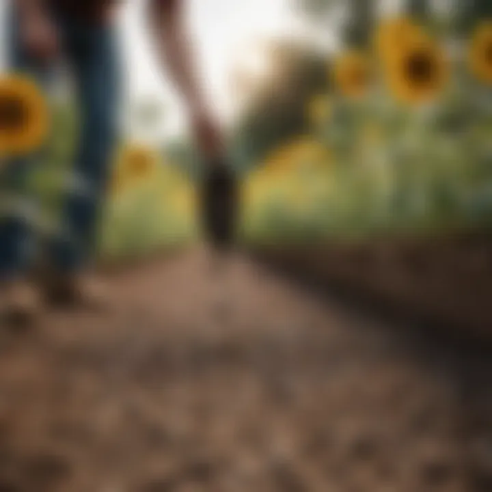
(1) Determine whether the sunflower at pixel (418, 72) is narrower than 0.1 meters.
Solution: no
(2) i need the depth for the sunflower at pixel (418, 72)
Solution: That's 4.44 meters.
